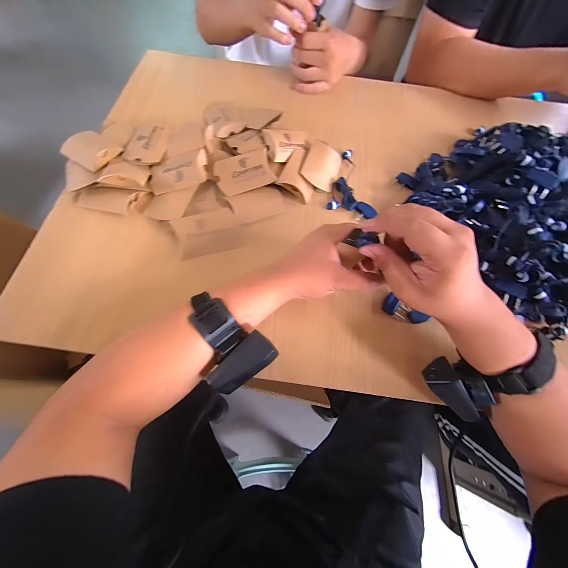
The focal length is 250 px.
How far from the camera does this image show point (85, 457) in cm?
20.3

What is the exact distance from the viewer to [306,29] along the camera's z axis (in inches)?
16.81

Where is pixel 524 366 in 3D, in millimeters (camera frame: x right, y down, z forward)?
(219, 75, 228)

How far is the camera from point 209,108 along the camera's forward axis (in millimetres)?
451

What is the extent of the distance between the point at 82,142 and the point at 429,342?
1.880 feet

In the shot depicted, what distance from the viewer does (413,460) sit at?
44.5 centimetres

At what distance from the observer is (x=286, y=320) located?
31.8 centimetres

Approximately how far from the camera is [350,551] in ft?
1.137

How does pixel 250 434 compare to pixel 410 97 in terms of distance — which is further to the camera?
pixel 250 434

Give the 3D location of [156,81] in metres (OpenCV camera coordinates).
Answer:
(-0.245, -0.390, 0.482)

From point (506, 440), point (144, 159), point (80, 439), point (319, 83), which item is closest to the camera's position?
point (80, 439)

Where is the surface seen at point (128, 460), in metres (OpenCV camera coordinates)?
(-0.144, 0.163, 0.231)

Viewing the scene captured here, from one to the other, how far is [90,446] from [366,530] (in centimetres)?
38.7

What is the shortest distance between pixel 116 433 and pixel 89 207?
312 mm

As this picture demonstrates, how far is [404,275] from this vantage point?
0.229 meters

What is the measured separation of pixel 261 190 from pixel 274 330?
21.2cm

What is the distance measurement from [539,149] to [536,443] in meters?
0.359

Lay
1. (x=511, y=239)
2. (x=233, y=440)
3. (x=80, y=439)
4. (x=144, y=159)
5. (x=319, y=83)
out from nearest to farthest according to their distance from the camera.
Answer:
(x=80, y=439) < (x=511, y=239) < (x=144, y=159) < (x=319, y=83) < (x=233, y=440)

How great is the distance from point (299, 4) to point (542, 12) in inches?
21.11

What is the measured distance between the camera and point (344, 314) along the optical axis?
1.071ft

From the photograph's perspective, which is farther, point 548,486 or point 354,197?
point 354,197

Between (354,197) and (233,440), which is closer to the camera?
(354,197)

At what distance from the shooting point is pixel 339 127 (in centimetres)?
46.3
